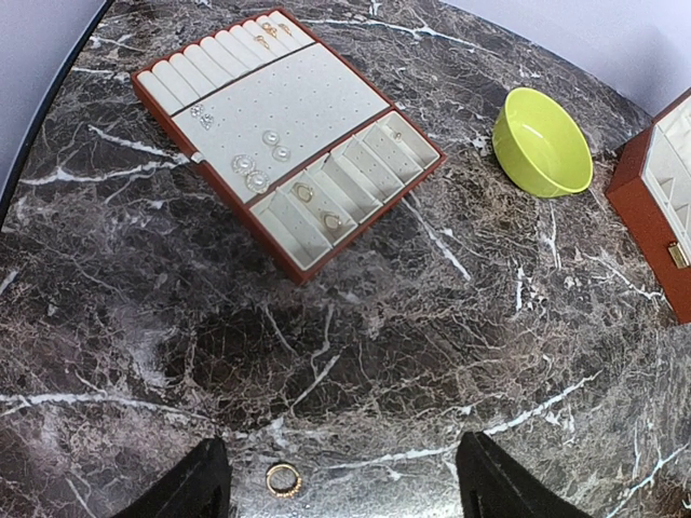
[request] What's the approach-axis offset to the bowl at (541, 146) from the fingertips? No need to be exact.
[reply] 29 cm from the fingertips.
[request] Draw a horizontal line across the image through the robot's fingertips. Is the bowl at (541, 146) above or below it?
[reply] In the image, the bowl at (541, 146) is above the robot's fingertips.
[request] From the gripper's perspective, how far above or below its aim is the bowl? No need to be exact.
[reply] About 6 cm up.
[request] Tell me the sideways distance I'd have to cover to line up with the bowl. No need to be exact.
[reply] That's 21 cm right.
